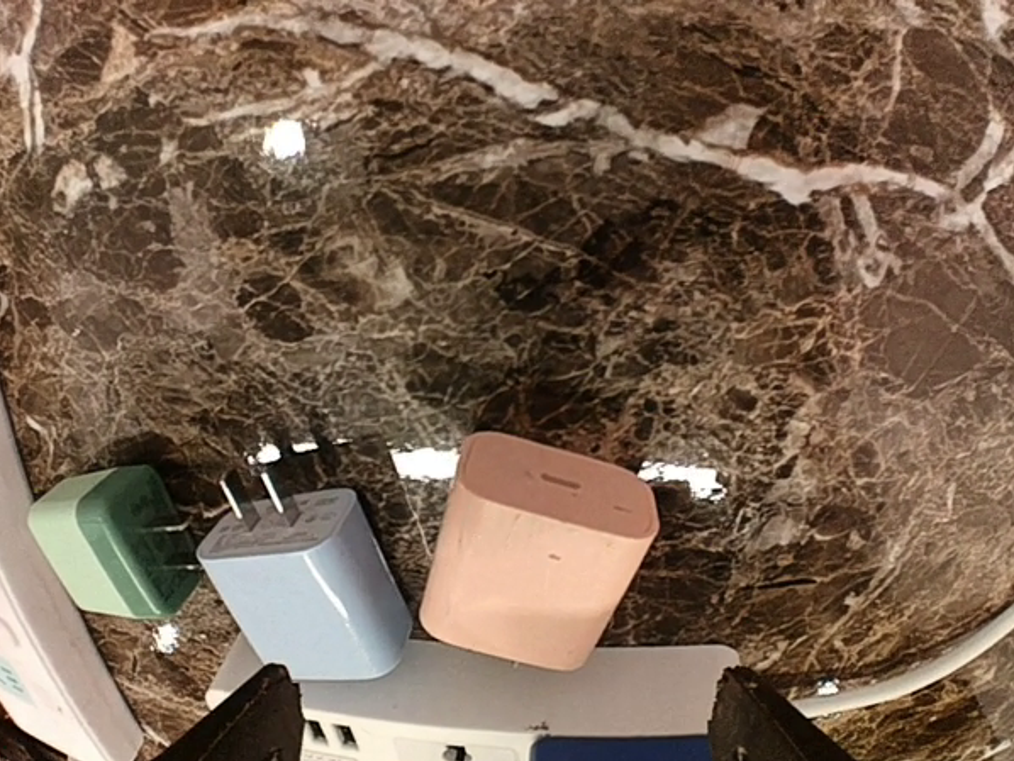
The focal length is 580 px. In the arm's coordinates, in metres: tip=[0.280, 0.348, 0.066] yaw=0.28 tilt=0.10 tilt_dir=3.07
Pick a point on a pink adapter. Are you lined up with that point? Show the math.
Pink adapter: at (550, 529)
Going straight down, the gripper lands at: (519, 608)
Offset right in the picture ≈ 0.006 m
Offset up in the picture ≈ 0.021 m
Picture right, in the arm's axes = (cos(yaw), sin(yaw)) = (cos(0.28), sin(0.28)) = (0.961, 0.276)
Picture up, in the arm's axes = (-sin(yaw), cos(yaw)) = (-0.276, 0.961)
Move = offset right × picture right + offset up × picture up = 0.006 × (0.961, 0.276) + 0.021 × (-0.276, 0.961) = (0.000, 0.022) m
Goal = tip + move = (0.280, 0.348) + (0.000, 0.022) = (0.280, 0.370) m
Distance to move = √(0.000² + 0.022²) = 0.022 m
Lined up (within 0.02 m)? 0.022 ≥ 0.02, so no
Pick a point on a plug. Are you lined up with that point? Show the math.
Plug: at (294, 563)
Going straight down, the gripper lands at: (519, 608)
Offset right in the picture ≈ -0.049 m
Offset up in the picture ≈ 0.007 m
Picture right, in the arm's axes = (cos(yaw), sin(yaw)) = (cos(0.28), sin(0.28)) = (0.961, 0.276)
Picture up, in the arm's axes = (-sin(yaw), cos(yaw)) = (-0.276, 0.961)
Move = offset right × picture right + offset up × picture up = -0.049 × (0.961, 0.276) + 0.007 × (-0.276, 0.961) = (-0.049, -0.007) m
Goal = tip + move = (0.280, 0.348) + (-0.049, -0.007) = (0.231, 0.341) m
Distance to move = √((-0.049)² + (-0.007)²) = 0.049 m
Lined up (within 0.02 m)? 0.049 ≥ 0.02, so no
